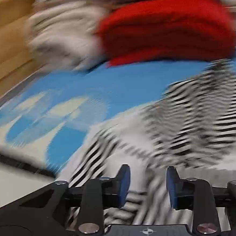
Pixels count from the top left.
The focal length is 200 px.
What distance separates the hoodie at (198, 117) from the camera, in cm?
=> 40.6 cm.
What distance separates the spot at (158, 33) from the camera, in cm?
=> 71.1 cm.
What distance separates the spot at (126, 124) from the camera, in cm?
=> 49.1 cm.
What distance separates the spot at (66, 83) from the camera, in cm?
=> 92.8 cm.
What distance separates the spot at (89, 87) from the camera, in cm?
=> 79.0 cm.
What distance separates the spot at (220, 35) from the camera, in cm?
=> 60.4 cm.
